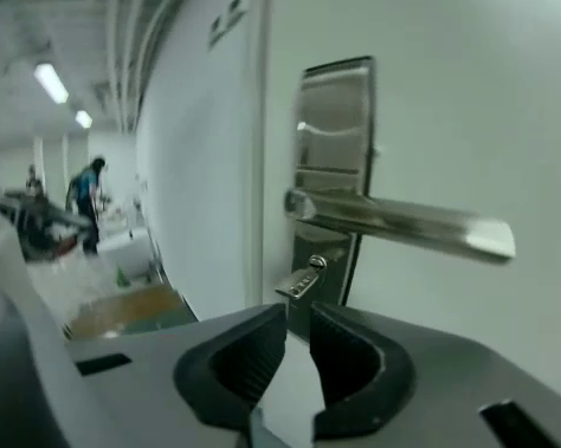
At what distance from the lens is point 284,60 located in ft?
0.577

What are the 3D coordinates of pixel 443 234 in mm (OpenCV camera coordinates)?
(133, 10, 115)

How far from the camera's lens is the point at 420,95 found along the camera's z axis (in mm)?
102

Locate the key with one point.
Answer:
(300, 280)

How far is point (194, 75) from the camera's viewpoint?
54.8cm

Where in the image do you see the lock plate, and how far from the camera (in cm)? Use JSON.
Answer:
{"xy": [335, 143], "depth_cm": 15.5}

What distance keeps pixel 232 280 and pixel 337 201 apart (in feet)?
1.581

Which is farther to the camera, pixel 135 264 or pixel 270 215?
pixel 135 264

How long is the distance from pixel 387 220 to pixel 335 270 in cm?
7.4

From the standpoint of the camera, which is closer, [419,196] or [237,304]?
[419,196]

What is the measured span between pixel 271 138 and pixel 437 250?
0.709ft

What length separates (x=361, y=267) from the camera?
0.557 feet

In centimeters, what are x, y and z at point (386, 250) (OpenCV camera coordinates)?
(9.8, 2.5, 15.1)

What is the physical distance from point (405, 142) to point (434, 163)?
3.0 cm

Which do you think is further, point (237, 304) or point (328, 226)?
point (237, 304)

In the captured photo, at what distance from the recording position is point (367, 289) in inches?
6.67

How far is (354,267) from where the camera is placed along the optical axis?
173 mm

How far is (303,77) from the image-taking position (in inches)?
6.47

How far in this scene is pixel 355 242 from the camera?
0.164 metres
